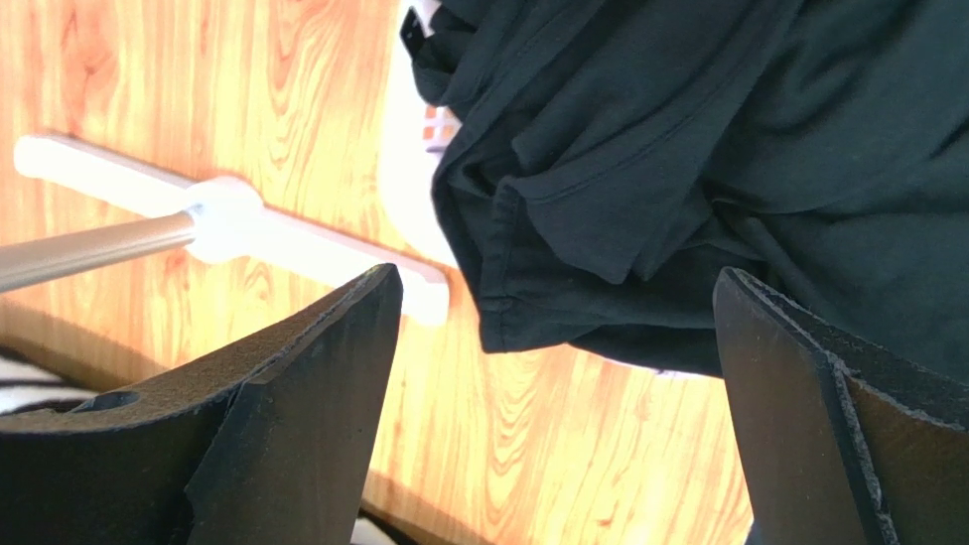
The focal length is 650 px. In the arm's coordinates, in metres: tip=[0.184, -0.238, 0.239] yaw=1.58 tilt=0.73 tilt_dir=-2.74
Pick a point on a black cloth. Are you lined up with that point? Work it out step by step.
Black cloth: at (739, 54)
Where the gripper would land, going straight down: (637, 207)
Offset right in the image ≈ 0.032 m
Offset up in the image ≈ 0.054 m
Image right, in the arm's axes = (cos(yaw), sin(yaw)) = (cos(1.58), sin(1.58)) = (-0.009, 1.000)
Image up, in the arm's axes = (-sin(yaw), cos(yaw)) = (-1.000, -0.009)
Move = offset right · image right + offset up · image up = 0.032 · (-0.009, 1.000) + 0.054 · (-1.000, -0.009) = (-0.054, 0.032) m
Target = tip + move = (0.184, -0.238) + (-0.054, 0.032) = (0.130, -0.206) m
Distance to move = √((-0.054)² + 0.032²) = 0.063 m
Lined up (within 0.02 m)? 0.063 ≥ 0.02, so no
